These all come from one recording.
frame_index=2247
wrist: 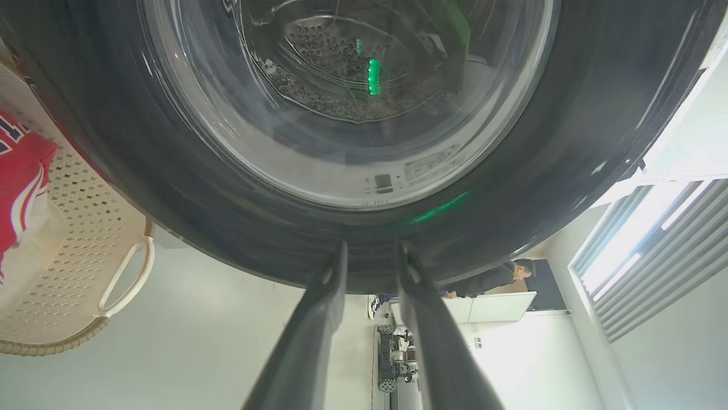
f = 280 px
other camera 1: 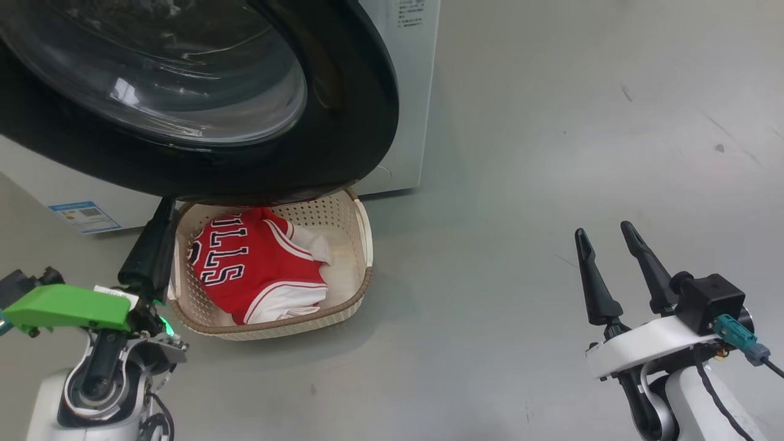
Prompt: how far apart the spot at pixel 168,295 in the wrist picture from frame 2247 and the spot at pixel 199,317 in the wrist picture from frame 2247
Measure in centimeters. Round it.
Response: About 12 cm.

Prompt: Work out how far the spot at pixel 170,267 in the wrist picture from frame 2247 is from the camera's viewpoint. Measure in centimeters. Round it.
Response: About 59 cm.

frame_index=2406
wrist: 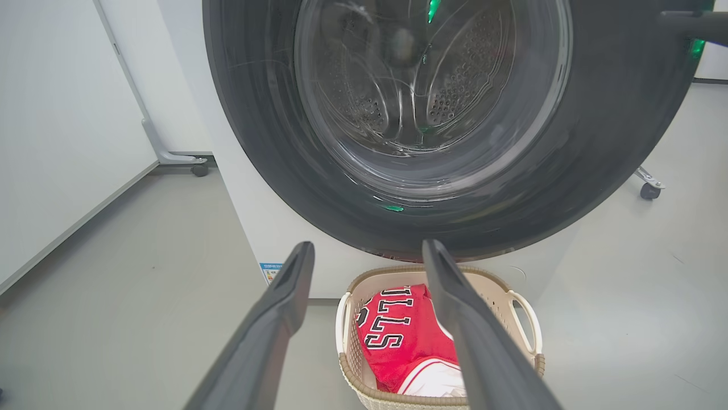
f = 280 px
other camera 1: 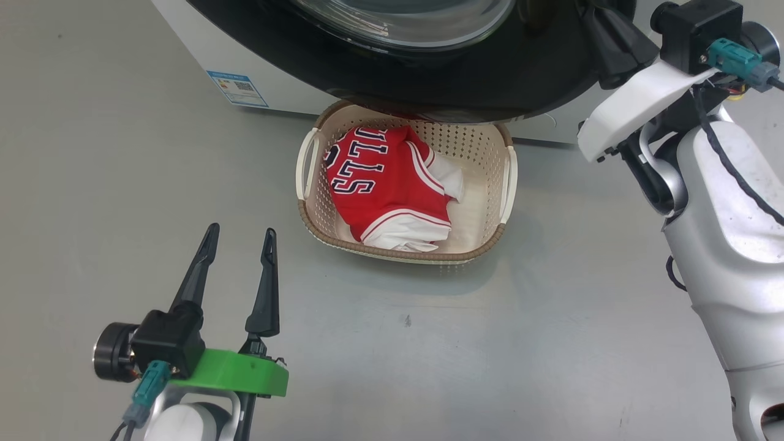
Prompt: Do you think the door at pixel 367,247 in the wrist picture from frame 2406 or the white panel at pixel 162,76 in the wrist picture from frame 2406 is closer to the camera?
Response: The door.

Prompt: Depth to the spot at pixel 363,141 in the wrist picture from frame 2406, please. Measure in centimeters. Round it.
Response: About 44 cm.

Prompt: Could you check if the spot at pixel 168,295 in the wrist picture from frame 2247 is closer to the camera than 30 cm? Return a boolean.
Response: False

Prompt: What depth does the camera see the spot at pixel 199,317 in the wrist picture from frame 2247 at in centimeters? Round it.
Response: About 66 cm.

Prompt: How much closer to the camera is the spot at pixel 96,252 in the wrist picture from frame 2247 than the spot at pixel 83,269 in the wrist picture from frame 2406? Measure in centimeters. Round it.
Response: 39 cm.

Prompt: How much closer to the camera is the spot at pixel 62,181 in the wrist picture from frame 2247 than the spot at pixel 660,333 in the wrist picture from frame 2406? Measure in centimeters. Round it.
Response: 22 cm.

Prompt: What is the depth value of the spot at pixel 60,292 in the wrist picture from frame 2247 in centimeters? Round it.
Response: About 29 cm.

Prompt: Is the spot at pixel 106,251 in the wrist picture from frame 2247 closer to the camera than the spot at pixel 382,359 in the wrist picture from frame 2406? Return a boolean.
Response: True

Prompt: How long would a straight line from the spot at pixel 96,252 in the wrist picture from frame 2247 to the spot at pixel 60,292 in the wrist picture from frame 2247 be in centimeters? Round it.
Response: About 5 cm.

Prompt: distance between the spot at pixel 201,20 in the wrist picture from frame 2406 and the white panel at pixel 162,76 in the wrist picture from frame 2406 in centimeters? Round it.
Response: About 74 cm.

